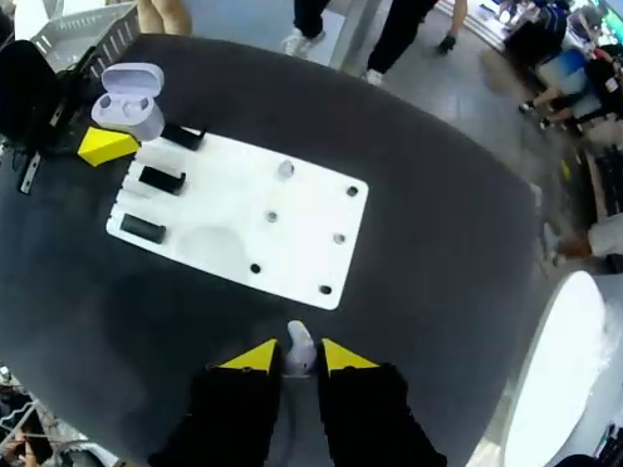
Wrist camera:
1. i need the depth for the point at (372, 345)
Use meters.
0.290 m
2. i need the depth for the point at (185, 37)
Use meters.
0.322 m
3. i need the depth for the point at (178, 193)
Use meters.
0.280 m
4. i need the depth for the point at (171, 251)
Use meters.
0.270 m
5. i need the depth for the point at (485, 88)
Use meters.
1.345 m
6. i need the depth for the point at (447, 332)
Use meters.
0.307 m
